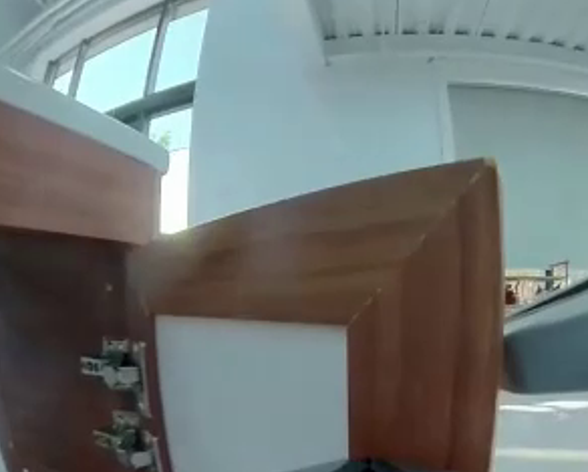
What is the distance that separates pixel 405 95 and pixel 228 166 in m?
1.897

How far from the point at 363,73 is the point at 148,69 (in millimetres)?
3160

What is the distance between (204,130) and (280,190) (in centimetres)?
116.5

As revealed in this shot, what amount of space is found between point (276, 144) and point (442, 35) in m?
2.024

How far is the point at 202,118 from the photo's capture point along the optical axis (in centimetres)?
344.4

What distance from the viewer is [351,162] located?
293.0cm

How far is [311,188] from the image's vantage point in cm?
298.0

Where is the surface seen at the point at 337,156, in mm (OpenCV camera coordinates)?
(397, -775, 2972)

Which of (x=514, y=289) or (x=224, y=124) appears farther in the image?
(x=224, y=124)

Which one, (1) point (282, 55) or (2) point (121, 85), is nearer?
(1) point (282, 55)

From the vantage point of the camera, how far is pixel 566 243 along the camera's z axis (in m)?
2.360

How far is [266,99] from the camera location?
3262mm

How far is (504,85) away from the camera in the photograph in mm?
2729

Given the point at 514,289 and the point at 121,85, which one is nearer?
the point at 514,289

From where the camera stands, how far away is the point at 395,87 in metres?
2.945

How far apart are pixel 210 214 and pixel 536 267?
332.8cm

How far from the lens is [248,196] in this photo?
3.119m

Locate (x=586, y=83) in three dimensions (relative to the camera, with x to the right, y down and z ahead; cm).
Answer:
(312.2, -199.2, 244.9)

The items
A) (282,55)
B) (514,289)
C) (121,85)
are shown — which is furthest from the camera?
(121,85)

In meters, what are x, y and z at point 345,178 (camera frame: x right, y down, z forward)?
(0.472, -0.554, 2.918)

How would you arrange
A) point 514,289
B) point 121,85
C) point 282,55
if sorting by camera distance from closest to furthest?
point 514,289, point 282,55, point 121,85

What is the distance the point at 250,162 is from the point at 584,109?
12.253 feet

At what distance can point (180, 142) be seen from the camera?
395.7 centimetres
